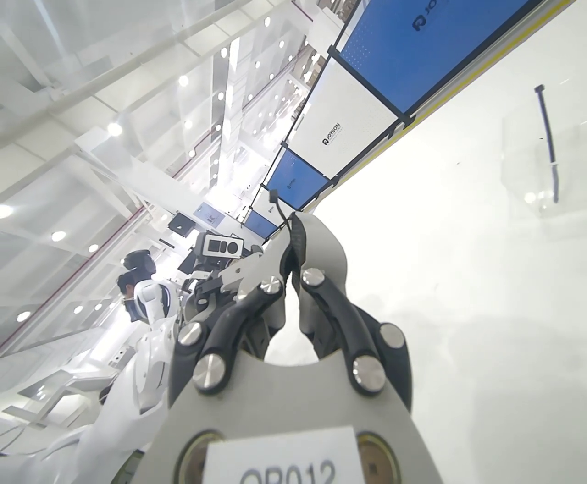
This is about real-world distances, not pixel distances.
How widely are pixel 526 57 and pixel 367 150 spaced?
2649mm

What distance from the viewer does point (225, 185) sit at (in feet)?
24.253

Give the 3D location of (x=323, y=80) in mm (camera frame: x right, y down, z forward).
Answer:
(287, -1638, 2237)

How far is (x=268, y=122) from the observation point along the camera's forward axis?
7640mm

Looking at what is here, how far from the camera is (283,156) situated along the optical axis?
11.150 feet

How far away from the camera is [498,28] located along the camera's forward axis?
4.873 feet

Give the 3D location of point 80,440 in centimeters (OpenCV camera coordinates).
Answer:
(-35.6, 34.4, 32.6)

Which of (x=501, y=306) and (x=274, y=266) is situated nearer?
(x=274, y=266)

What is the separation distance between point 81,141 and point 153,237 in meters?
3.237

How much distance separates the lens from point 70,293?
247.35 inches

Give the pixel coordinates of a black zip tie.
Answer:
(280,206)

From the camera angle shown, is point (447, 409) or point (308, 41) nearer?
point (447, 409)

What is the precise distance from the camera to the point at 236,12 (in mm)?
6108

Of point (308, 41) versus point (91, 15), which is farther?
point (308, 41)

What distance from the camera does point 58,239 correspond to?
18.277 feet

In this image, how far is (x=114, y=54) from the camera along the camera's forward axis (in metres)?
5.022

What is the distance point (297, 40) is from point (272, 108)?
2.549m

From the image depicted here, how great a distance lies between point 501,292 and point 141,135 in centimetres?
790.1
